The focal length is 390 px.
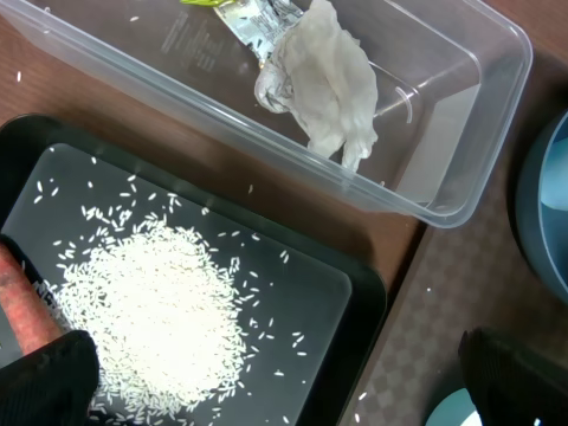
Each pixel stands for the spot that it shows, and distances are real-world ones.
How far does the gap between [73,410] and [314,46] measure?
22.3 centimetres

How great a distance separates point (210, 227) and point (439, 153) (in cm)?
17.2

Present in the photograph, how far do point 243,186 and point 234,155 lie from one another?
2.4cm

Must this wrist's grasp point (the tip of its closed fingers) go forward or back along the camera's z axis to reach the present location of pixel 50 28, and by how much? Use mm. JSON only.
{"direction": "forward", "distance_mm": 86}

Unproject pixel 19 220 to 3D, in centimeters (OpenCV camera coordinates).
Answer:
(-18.1, 0.5, 25.7)

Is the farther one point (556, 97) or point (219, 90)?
point (556, 97)

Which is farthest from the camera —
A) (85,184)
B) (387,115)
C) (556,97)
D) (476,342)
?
(556,97)

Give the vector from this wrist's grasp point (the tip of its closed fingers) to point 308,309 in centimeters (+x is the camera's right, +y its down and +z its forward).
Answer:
(2.1, 4.0, 20.0)

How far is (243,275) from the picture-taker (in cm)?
28.6

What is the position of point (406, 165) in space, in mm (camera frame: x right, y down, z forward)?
(99, -39, 315)

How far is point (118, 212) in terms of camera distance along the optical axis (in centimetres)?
26.9

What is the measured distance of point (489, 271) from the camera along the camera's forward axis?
0.327m

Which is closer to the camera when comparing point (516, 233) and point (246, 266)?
point (246, 266)

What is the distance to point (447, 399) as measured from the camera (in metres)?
0.312

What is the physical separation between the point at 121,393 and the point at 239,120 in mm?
207

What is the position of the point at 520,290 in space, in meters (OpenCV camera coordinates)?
(0.203, 0.067, 0.333)

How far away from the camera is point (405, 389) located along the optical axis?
308mm

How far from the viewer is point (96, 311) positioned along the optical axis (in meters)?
0.264

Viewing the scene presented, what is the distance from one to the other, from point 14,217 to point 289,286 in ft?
0.651

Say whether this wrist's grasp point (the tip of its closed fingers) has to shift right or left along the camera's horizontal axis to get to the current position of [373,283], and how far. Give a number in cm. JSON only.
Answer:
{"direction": "right", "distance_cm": 6.9}

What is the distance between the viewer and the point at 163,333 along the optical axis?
0.893 ft

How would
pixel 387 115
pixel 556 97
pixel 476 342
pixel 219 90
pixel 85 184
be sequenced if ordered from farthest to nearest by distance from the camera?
pixel 556 97
pixel 387 115
pixel 219 90
pixel 85 184
pixel 476 342

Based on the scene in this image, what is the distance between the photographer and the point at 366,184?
8.24 inches

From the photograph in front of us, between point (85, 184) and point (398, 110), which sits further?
point (398, 110)

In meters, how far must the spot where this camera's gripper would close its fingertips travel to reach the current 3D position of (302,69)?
0.191

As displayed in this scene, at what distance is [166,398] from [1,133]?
0.204 meters

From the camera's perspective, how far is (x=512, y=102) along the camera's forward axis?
0.227m
